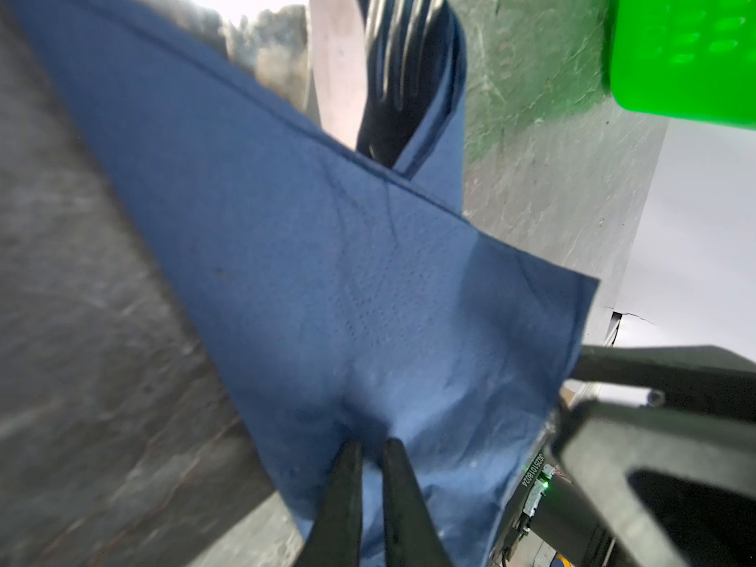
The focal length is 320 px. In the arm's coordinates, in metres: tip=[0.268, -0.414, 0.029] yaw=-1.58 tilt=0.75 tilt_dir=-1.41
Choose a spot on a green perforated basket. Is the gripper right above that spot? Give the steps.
Green perforated basket: at (708, 60)
Where the gripper would land: (337, 437)
Offset right in the picture: about 0.162 m
Offset up in the picture: about 0.114 m
Picture right, in the arm's axes = (cos(yaw), sin(yaw)) = (cos(-1.58), sin(-1.58)) = (-0.009, -1.000)
Picture up, in the arm's axes = (-sin(yaw), cos(yaw)) = (1.000, -0.009)
Move = offset right * picture right + offset up * picture up = 0.162 * (-0.009, -1.000) + 0.114 * (1.000, -0.009) = (0.113, -0.163) m
Goal = tip + move = (0.268, -0.414) + (0.113, -0.163) = (0.381, -0.577) m
Length of the move = sqrt(0.113^2 + (-0.163)^2) = 0.198 m
Lined up (within 0.02 m)? 0.198 >= 0.02, so no
